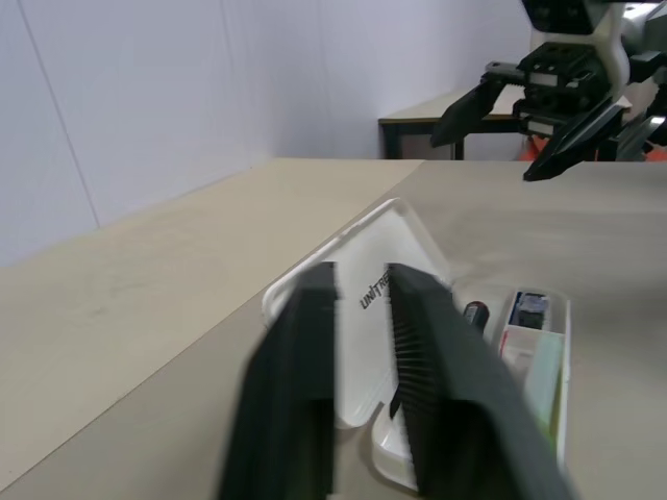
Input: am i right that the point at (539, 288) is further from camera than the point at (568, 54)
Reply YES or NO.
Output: YES.
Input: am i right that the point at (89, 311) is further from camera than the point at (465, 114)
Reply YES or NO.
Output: YES.
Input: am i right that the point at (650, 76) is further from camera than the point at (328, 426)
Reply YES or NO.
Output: YES.
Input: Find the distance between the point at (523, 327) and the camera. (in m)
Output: 0.28
